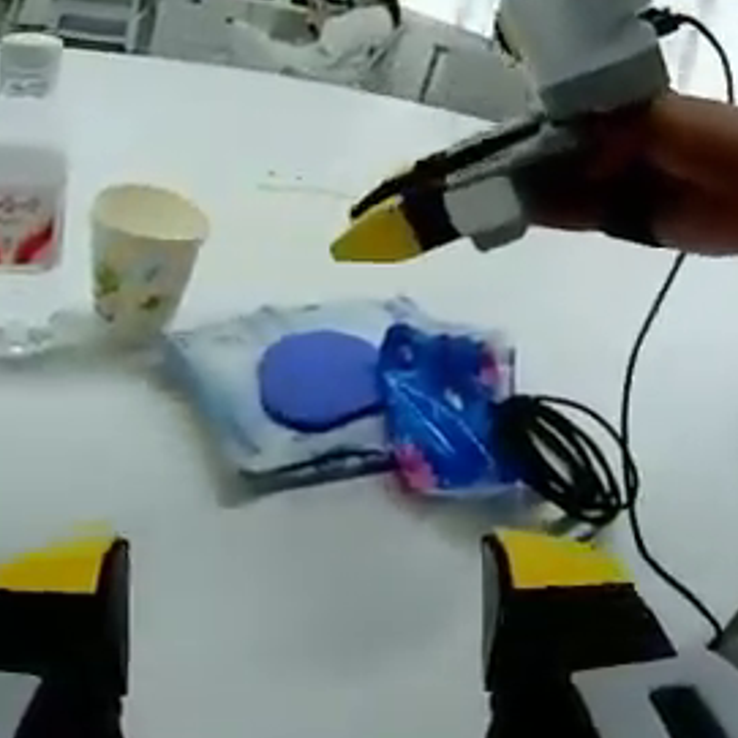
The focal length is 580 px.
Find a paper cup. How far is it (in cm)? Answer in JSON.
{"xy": [137, 265], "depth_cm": 30.8}
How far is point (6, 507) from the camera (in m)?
0.226
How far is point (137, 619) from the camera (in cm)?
20.3
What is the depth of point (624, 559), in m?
0.290
